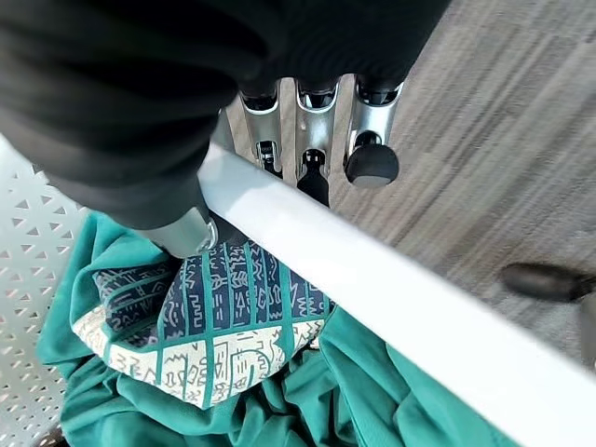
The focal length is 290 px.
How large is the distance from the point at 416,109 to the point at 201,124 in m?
0.79

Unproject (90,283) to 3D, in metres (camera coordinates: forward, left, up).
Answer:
(0.138, 0.090, -0.022)

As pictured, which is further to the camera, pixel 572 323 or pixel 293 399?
pixel 572 323

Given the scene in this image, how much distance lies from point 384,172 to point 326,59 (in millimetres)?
52

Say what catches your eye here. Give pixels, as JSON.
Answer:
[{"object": "small patterned cloth", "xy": [215, 326]}]

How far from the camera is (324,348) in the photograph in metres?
0.14

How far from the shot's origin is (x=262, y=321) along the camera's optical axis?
0.13 meters

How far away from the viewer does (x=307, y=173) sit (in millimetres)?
140

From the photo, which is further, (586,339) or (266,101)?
(586,339)

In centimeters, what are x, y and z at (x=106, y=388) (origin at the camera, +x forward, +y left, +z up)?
(15.7, 9.4, -8.1)

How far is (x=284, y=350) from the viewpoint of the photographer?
5.22 inches

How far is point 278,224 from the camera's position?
0.288ft

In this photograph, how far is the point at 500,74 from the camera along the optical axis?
601mm

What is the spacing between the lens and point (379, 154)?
0.11 meters

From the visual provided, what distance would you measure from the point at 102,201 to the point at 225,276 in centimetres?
7.0

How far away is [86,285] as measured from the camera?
0.14 m

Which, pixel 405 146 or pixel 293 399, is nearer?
pixel 293 399

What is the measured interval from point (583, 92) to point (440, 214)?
315 millimetres
